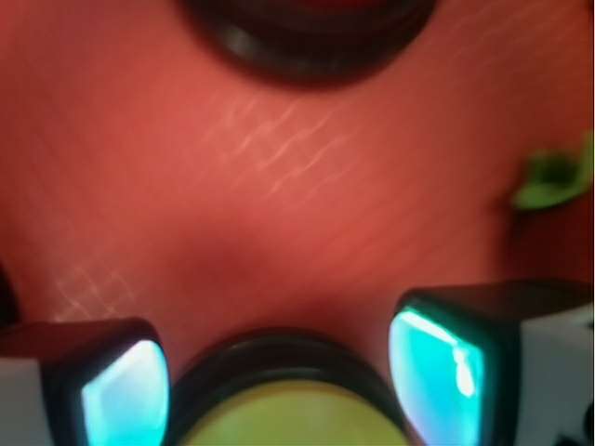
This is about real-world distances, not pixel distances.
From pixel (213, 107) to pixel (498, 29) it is 10.9 cm.
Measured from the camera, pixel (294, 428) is 7.3 cm away.
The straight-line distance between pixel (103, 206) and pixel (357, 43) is 9.1 cm.
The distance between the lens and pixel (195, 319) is 10.0 cm.
